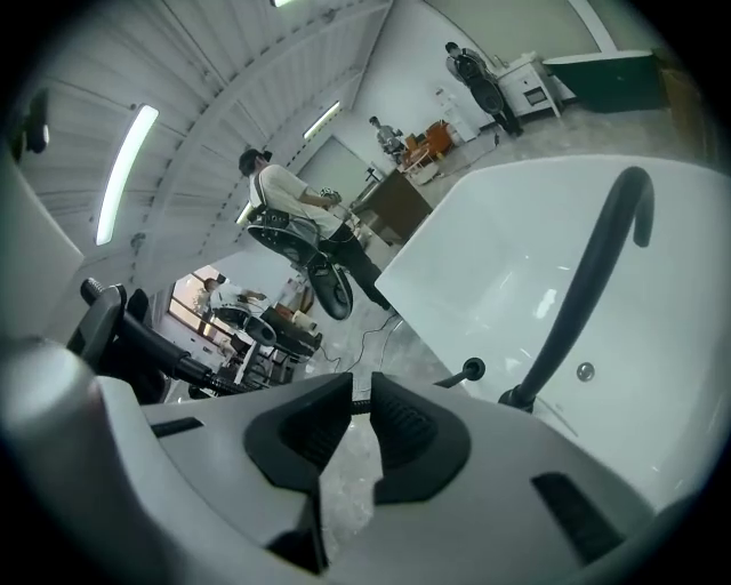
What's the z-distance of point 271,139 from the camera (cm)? 261.2
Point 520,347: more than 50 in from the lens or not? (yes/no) no
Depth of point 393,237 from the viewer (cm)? 186.9
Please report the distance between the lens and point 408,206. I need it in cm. 157.9
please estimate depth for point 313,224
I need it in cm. 105.5
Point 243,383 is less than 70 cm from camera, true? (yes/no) no
